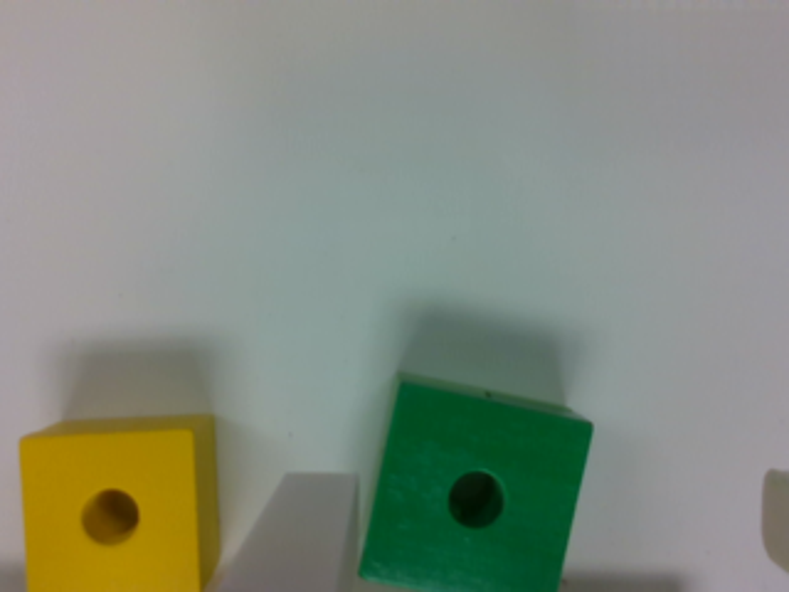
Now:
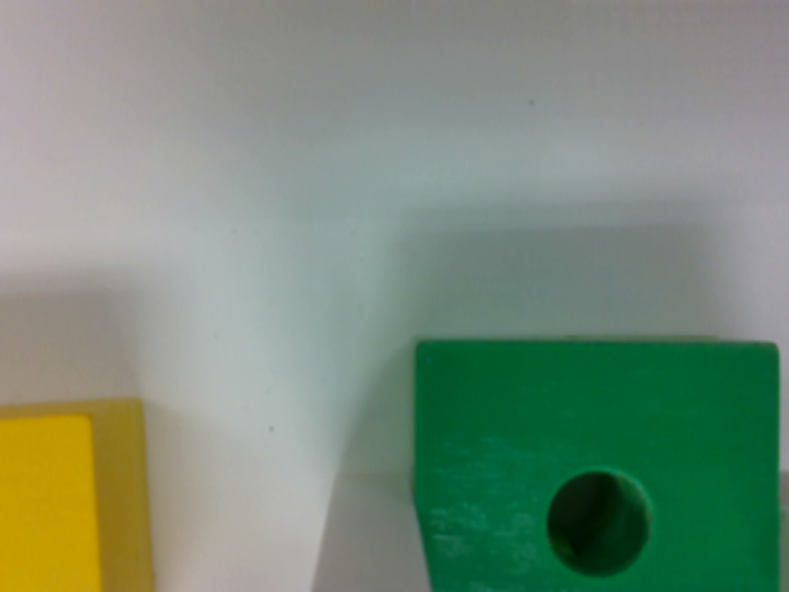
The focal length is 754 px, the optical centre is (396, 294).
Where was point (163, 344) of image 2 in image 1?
[227, 382]
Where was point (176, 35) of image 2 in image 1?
[239, 196]
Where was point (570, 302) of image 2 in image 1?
[475, 363]
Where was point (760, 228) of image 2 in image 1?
[595, 320]
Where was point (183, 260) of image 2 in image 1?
[240, 332]
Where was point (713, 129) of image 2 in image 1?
[567, 259]
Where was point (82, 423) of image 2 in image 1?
[188, 434]
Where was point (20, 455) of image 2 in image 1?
[154, 450]
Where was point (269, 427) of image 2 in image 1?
[289, 434]
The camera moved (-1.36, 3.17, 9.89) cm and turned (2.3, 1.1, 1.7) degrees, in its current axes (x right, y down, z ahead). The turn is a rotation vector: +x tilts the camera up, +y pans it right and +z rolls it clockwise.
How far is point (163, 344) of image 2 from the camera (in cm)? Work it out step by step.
Match in image 1: (227, 382)
Lens distortion: small
With the camera's turn undone = (227, 382) rotated by (-2.3, -1.1, -1.7) degrees = (214, 419)
Disparity in y = 419 - 344 = 75 px
Pixels from centre = 419 - 294 = 125 px
Depth = (focal length * move down - pixels from centre * move ahead) / disparity = (754 * 3.17 - 125 * 9.89) / 75 = (2390.18 - 1236.25) / 75 = 1153.93 / 75 = 15.4 cm
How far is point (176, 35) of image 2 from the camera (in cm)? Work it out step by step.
Match in image 1: (239, 196)
Lens distortion: small
With the camera's turn undone = (239, 196) rotated by (-2.3, -1.1, -1.7) degrees = (222, 231)
Disparity in y = 231 - 35 = 196 px
Pixels from centre = 231 - 294 = -63 px
Depth = (focal length * move down - pixels from centre * move ahead) / disparity = (754 * 3.17 - (-63) * 9.89) / 196 = (2390.18 - (-623.07)) / 196 = 3013.25 / 196 = 15.4 cm
